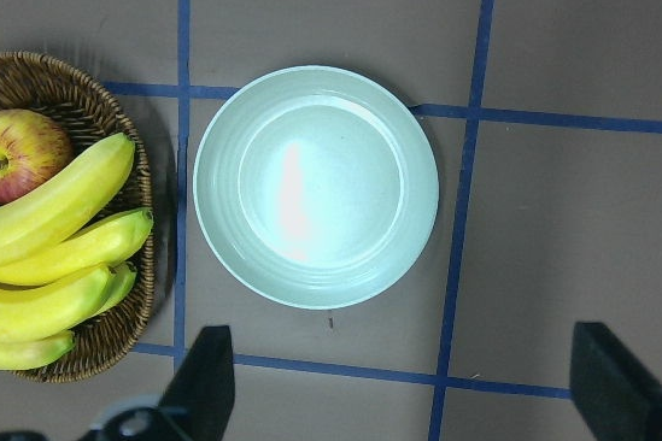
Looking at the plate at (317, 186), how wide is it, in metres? approximately 0.196 metres
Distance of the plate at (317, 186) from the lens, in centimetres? approximately 46.7 centimetres
